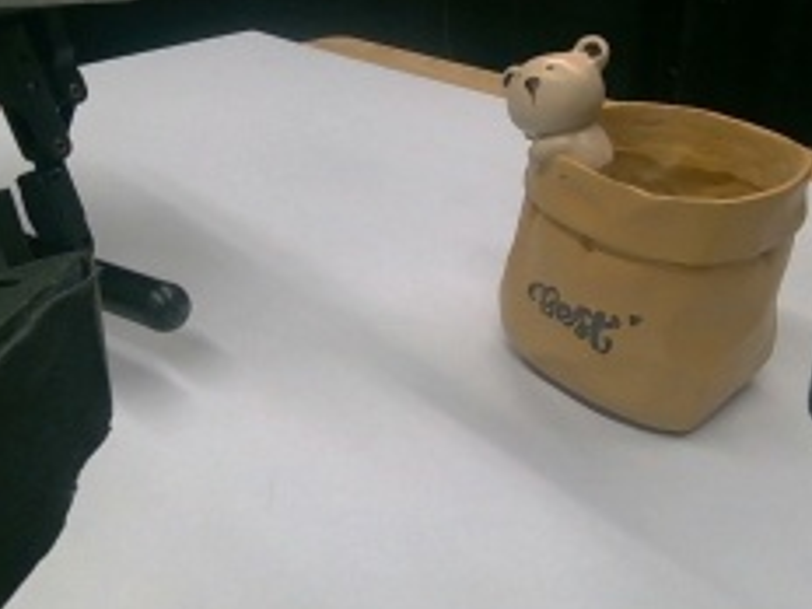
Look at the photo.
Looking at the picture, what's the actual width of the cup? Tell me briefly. Maybe 73 millimetres.
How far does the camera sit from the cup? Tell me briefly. 201 millimetres or so.
